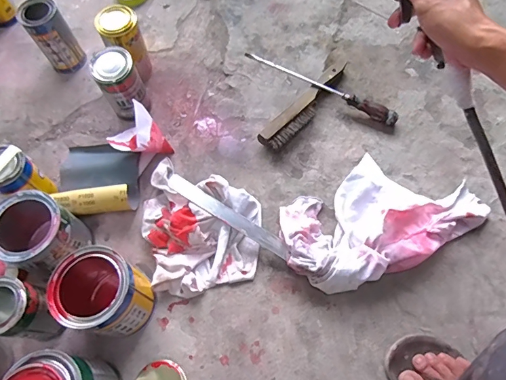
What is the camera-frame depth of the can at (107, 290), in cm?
55.9
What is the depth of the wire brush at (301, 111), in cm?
74.6
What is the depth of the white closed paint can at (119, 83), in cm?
71.4
